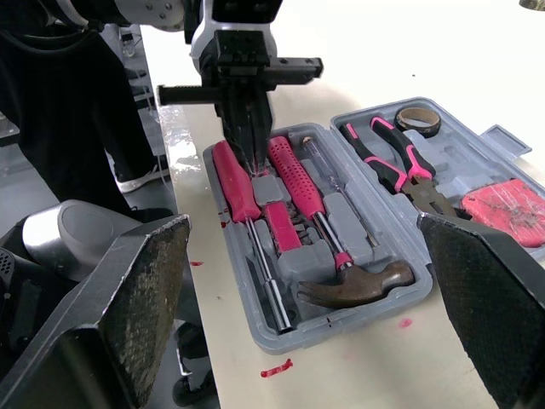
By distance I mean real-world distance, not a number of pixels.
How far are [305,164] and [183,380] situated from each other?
2.251ft

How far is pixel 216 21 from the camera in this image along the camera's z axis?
22.0cm

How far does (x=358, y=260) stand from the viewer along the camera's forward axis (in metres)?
0.226

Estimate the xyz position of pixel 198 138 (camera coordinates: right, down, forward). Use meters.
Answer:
(-0.076, -0.069, 0.352)

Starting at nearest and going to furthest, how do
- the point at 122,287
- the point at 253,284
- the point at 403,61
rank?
the point at 122,287 → the point at 253,284 → the point at 403,61

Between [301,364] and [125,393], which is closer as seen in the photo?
[125,393]

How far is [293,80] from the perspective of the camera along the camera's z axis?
0.238m

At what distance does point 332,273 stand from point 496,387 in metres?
0.156

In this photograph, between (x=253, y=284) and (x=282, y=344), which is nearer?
(x=282, y=344)

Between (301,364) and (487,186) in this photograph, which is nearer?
(301,364)

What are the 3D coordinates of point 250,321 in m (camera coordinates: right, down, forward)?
(-0.012, 0.069, 0.199)

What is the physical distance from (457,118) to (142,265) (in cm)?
37.2

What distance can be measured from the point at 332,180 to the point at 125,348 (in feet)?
0.784

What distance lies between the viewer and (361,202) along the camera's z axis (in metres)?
0.259

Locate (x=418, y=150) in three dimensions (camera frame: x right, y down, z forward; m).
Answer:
(0.131, -0.048, 0.298)

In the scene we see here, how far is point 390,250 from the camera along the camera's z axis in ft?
0.754

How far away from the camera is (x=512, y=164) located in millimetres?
274

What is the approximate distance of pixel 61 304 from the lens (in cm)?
6.0

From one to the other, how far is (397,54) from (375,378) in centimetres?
42.9

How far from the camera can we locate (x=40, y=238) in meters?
0.334

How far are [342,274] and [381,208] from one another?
0.064 meters

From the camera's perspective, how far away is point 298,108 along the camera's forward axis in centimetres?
37.4

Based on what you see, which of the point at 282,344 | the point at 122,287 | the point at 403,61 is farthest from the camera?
the point at 403,61
